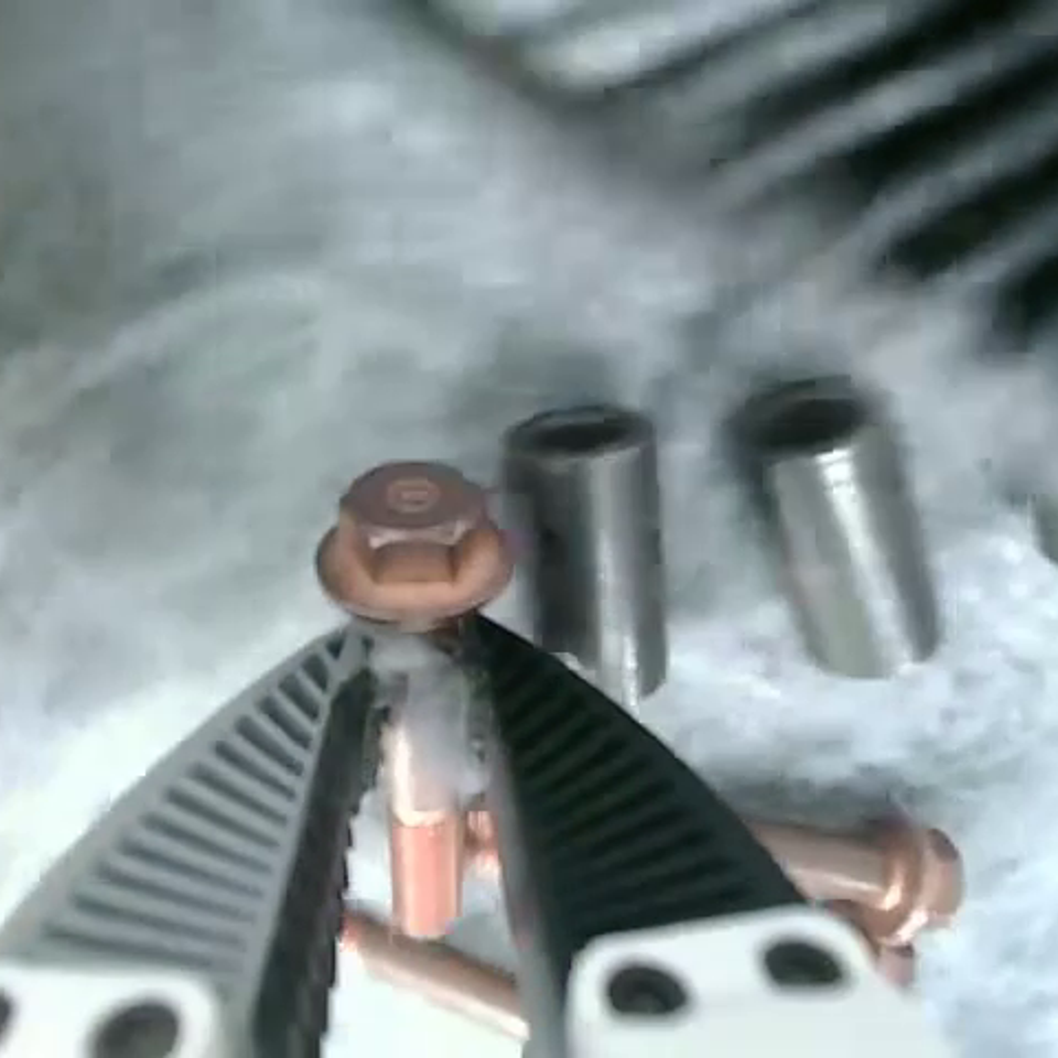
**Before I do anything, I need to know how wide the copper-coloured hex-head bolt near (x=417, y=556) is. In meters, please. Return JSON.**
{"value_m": 0.021}

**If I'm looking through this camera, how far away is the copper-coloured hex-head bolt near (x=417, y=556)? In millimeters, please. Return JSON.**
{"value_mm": 106}

